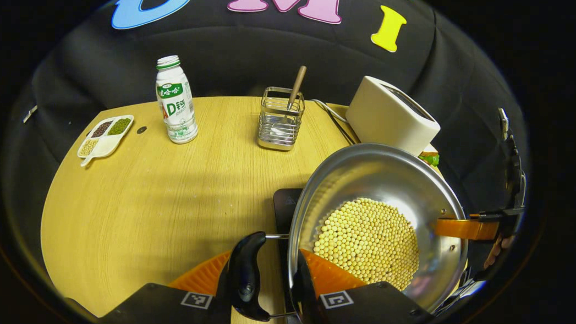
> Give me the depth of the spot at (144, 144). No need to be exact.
0.29 meters
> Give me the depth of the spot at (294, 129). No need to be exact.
0.32 meters
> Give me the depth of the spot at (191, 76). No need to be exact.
0.43 meters
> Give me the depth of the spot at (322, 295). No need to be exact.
0.06 meters
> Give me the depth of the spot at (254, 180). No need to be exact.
0.28 meters
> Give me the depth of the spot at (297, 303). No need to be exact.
0.07 meters
